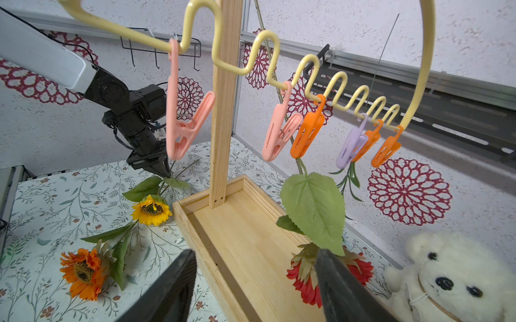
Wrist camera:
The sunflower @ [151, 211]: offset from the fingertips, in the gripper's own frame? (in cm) 26.4 cm to the left, then 22.7 cm down, then 28.2 cm forward.
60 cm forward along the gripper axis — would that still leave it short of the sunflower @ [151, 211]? No.
